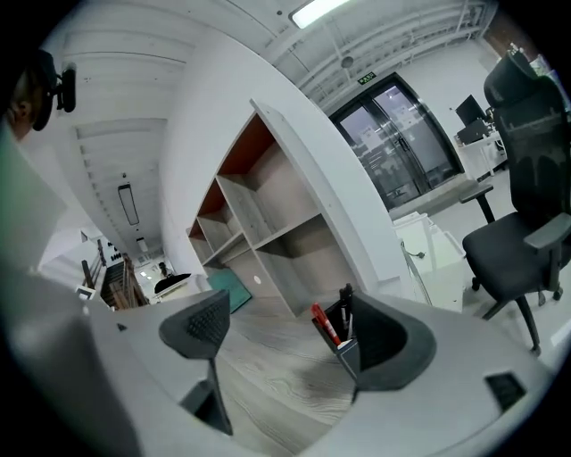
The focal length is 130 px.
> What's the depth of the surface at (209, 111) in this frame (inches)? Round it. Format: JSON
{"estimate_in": 21}
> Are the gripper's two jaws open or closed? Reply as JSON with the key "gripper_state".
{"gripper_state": "open"}
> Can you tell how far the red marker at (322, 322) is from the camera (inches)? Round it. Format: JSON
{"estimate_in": 7}
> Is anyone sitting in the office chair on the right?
No, it's empty.
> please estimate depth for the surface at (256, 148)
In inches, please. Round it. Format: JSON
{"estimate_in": 15}
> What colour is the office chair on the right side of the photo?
The office chair is black.
